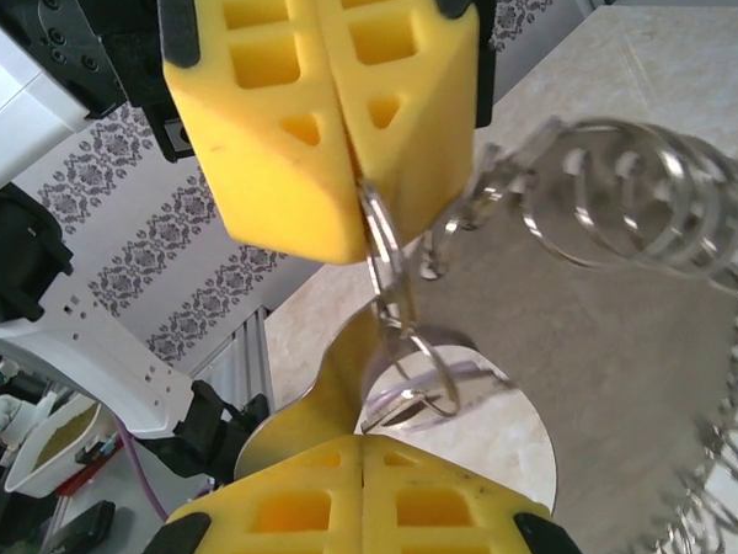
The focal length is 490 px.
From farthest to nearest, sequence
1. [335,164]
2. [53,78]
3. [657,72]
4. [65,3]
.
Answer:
[657,72]
[53,78]
[65,3]
[335,164]

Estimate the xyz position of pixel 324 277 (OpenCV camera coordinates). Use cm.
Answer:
(-7.1, 0.1, 76.5)

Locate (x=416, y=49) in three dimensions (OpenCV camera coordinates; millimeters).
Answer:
(8, -36, 77)

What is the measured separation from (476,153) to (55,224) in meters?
0.519

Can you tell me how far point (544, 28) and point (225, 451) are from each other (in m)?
0.753

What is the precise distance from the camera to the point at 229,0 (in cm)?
7.9

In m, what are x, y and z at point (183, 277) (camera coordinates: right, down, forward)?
(-0.306, 0.001, 0.793)

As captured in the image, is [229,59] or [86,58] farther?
[86,58]

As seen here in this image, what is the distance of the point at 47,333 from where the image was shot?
14.45 inches

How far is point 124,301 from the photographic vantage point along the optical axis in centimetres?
78.7

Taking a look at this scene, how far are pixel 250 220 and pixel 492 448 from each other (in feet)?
1.205

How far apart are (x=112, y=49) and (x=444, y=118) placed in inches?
3.57

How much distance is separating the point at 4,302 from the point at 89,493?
70.2cm

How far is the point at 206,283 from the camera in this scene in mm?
808

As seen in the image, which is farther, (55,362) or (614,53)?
(614,53)

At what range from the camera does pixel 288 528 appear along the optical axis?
7.1cm

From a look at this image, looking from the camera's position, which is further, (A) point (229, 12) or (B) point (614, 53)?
(B) point (614, 53)

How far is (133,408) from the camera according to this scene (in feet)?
1.484

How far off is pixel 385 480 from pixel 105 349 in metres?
0.412

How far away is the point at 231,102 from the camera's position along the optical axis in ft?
0.231

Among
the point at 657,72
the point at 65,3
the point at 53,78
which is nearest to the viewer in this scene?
the point at 65,3

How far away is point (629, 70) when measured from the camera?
0.567 meters

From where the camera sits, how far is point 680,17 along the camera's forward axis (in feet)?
1.850
